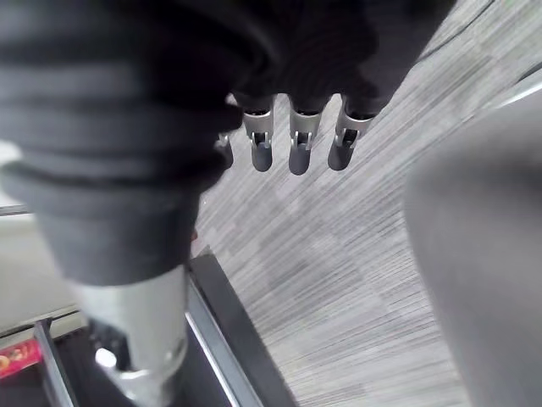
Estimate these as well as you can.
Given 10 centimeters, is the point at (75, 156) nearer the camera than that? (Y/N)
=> Y
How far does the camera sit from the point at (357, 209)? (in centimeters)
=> Around 66.8 centimeters.
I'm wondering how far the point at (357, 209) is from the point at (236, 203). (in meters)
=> roughly 0.424 meters
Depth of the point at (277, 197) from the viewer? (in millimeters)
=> 806 millimeters, roughly.
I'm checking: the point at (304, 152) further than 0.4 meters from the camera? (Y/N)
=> N
